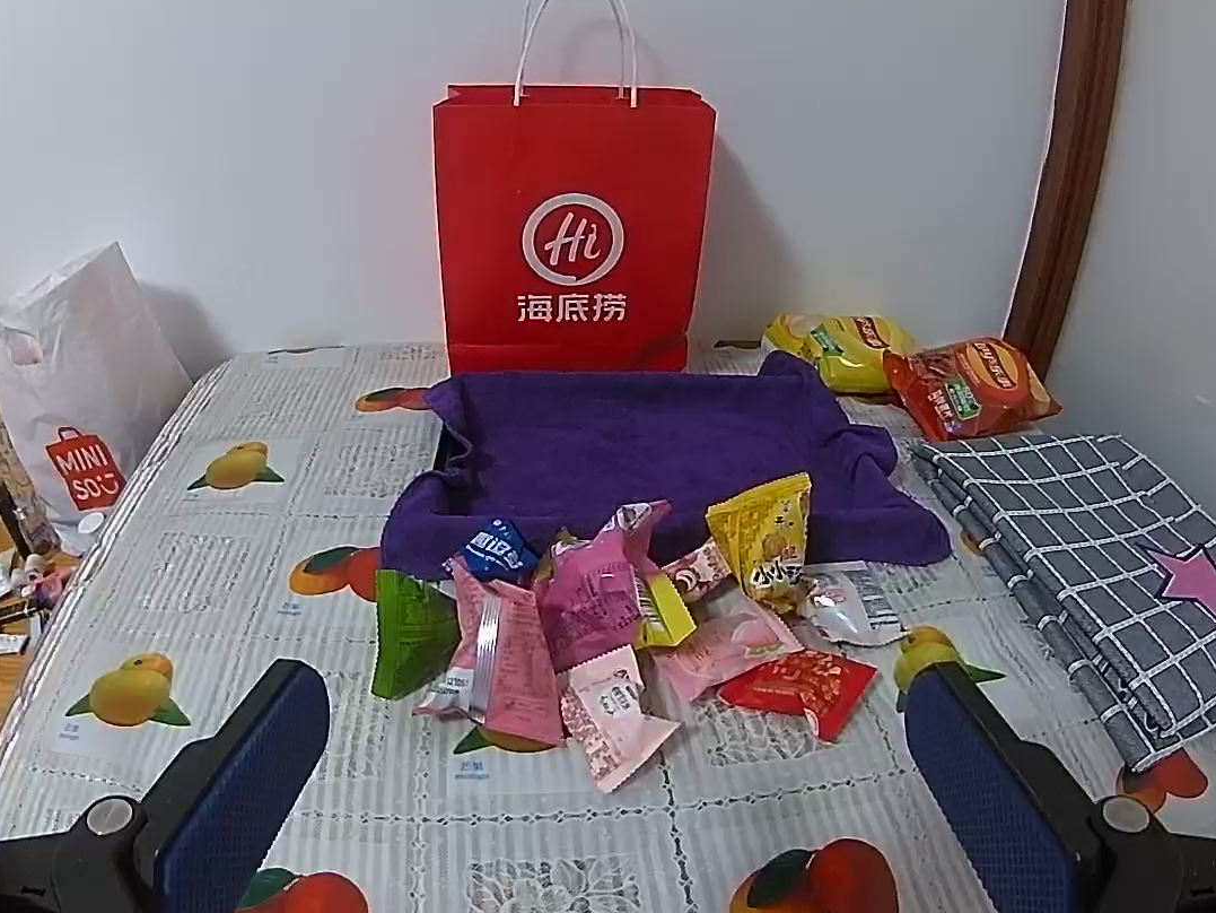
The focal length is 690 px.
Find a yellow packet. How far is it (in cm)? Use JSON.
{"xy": [758, 528], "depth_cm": 39.4}
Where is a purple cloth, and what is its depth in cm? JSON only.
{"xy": [545, 451], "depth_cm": 55.5}
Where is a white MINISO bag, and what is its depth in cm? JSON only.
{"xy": [80, 364], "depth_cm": 50.6}
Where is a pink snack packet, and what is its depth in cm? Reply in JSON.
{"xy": [602, 696], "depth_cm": 34.3}
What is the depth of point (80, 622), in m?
0.358
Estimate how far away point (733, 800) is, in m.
0.309
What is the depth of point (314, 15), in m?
0.499
